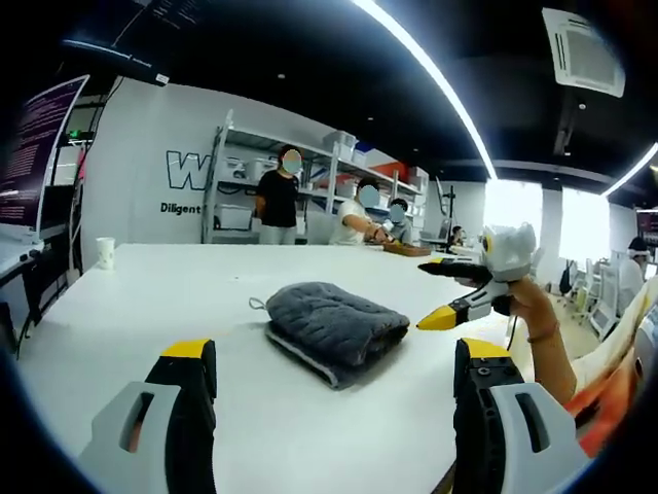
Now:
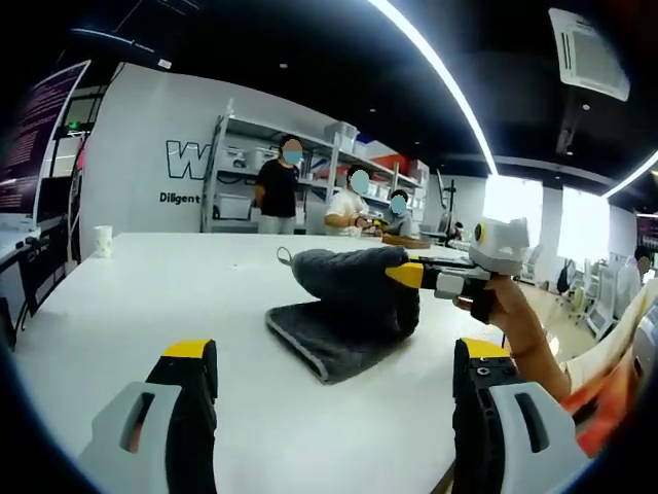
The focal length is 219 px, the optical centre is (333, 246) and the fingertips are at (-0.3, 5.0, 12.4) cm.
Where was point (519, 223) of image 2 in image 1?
[524, 230]
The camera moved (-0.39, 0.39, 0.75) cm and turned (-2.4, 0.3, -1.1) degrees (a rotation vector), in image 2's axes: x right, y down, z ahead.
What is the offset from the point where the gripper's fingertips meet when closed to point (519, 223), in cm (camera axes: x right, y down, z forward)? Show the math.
Match in image 1: (524, 230)
Lens distortion: too large to triangulate
Estimated depth: about 18.7 cm
Right of the camera: about 22.1 cm
Down from the camera: about -2.7 cm
Offset = (right, down, depth) - fingertips = (22.1, -2.7, 18.7) - (-0.3, 5.0, 12.4) = (22.4, -7.7, 6.3) cm
Between the fingers? no
